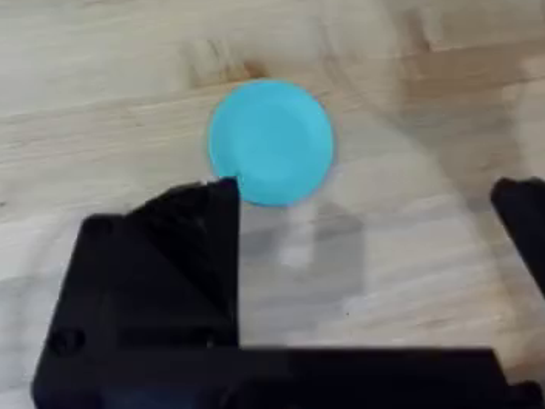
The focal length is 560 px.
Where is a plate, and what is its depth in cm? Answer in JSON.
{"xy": [269, 139], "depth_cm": 51.2}
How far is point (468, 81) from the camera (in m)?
0.549
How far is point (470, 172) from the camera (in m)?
0.536
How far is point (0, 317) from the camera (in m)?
0.470
